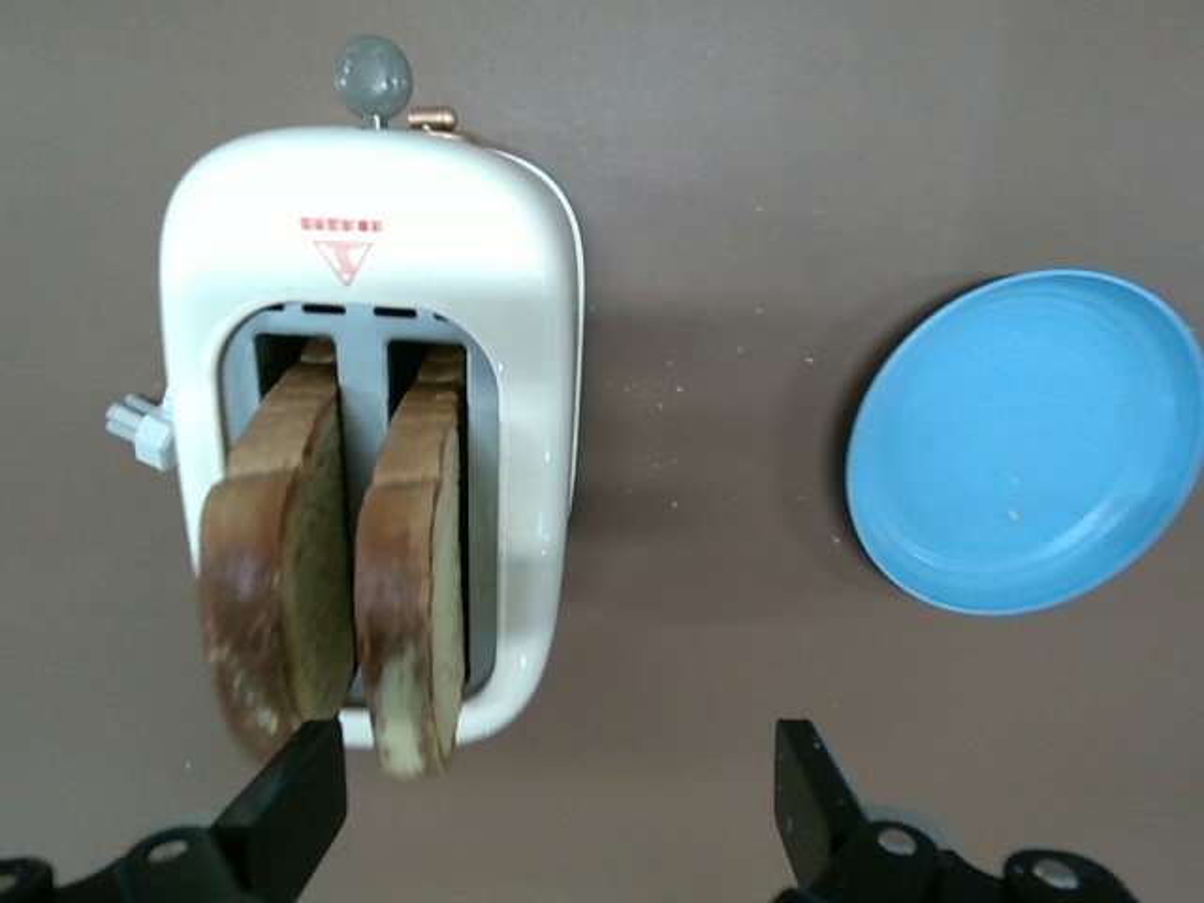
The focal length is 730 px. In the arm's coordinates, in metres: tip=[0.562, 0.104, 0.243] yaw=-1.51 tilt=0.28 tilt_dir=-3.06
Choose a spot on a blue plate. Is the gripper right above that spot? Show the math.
Blue plate: pixel (1026, 446)
Going straight down, the gripper lands at: (583, 406)
Offset right in the image ≈ 0.249 m
Offset up in the image ≈ -0.030 m
Image right, in the arm's axes = (cos(yaw), sin(yaw)) = (cos(-1.51), sin(-1.51)) = (0.061, -0.998)
Image up, in the arm's axes = (-sin(yaw), cos(yaw)) = (0.998, 0.061)
Move = offset right × image right + offset up × image up = 0.249 × (0.061, -0.998) + (-0.030) × (0.998, 0.061) = (-0.015, -0.250) m
Target = tip + move = (0.562, 0.104) + (-0.015, -0.250) = (0.547, -0.146) m
Distance to move = √((-0.015)² + (-0.250)²) = 0.250 m
Lined up (within 0.02 m)? 0.250 ≥ 0.02, so no
